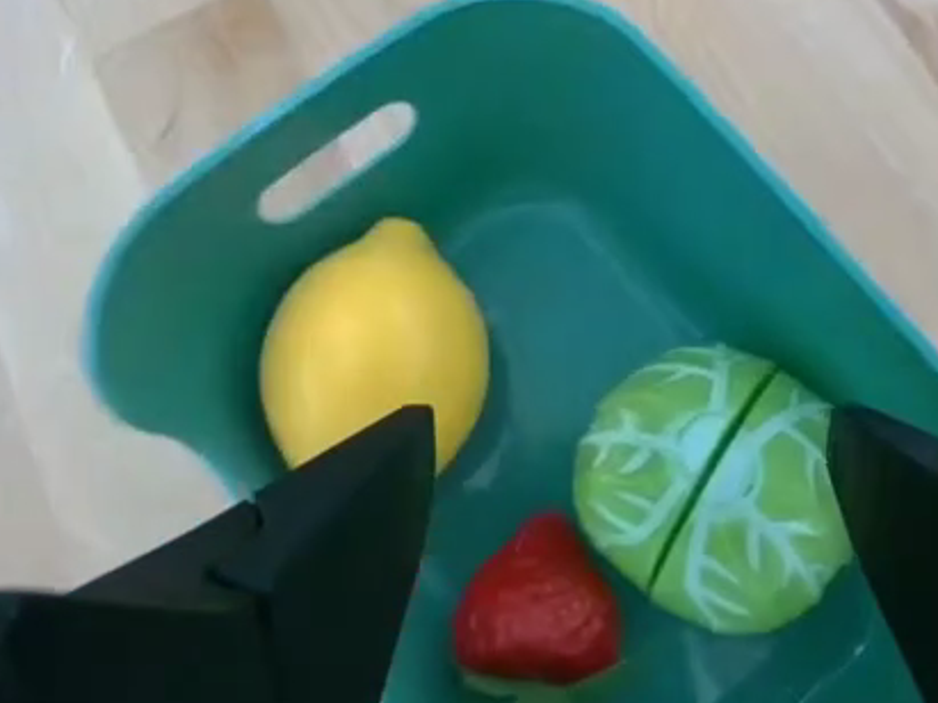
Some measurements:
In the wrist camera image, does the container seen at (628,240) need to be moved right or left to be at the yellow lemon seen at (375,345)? left
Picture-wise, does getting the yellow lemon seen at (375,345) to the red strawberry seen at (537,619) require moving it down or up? down
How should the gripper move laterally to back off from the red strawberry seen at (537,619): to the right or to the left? right
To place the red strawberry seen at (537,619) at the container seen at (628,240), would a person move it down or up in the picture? up
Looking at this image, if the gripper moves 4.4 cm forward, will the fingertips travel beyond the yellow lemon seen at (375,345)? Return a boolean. true
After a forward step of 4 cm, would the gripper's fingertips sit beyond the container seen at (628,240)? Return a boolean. false
